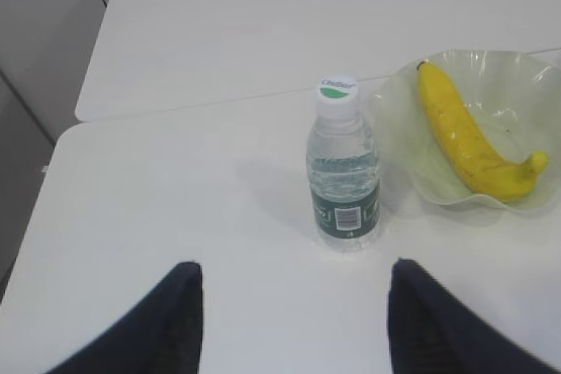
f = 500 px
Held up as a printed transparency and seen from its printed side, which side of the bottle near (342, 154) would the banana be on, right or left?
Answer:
Right.
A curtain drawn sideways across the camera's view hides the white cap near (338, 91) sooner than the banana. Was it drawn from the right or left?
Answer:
Left.
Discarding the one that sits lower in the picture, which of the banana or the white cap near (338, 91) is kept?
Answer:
The white cap.
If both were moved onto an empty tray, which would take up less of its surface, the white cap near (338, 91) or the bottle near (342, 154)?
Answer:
The white cap.
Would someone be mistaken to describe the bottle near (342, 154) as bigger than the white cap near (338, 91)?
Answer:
No.
